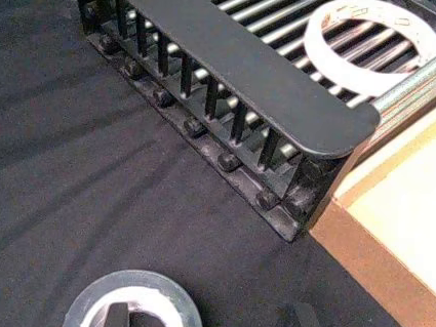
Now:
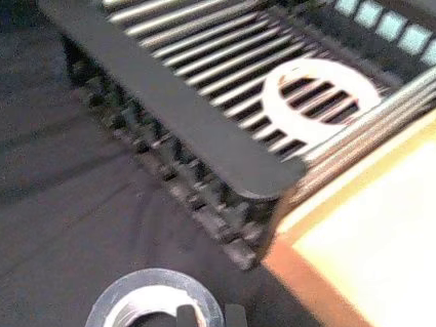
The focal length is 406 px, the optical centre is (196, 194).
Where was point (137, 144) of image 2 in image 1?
[161, 96]
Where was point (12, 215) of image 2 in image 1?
[20, 178]
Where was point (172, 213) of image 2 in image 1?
[203, 175]
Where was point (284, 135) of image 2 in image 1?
[333, 84]
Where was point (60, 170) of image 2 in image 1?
[72, 127]
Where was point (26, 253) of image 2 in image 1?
[36, 221]
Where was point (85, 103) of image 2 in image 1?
[100, 50]
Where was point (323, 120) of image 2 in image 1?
[374, 69]
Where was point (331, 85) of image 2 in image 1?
[384, 28]
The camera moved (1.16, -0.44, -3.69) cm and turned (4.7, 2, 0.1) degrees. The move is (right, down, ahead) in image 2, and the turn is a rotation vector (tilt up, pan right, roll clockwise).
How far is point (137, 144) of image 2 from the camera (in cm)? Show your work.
In image 1: (161, 96)
Lens distortion: small
Without the rotation = (161, 96) rotated by (-4.7, -2, -0.1) degrees = (147, 130)
Shift in y = 130 - 144 = -14 px
Pixels from centre = 130 - 194 = -64 px
Depth = (focal length * move down - pixels from centre * move ahead) / shift = (406 * (-0.44) - (-64) * (-3.69)) / (-14) = (-178.64 - 236.16) / (-14) = -414.8 / (-14) = 29.6 cm
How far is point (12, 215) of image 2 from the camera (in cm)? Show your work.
In image 1: (20, 178)
Lens distortion: small
Without the rotation = (20, 178) rotated by (-4.7, -2, -0.1) degrees = (3, 212)
Shift in x = 3 - 12 = -9 px, too small to triangulate
Estimated depth: about 26.5 cm
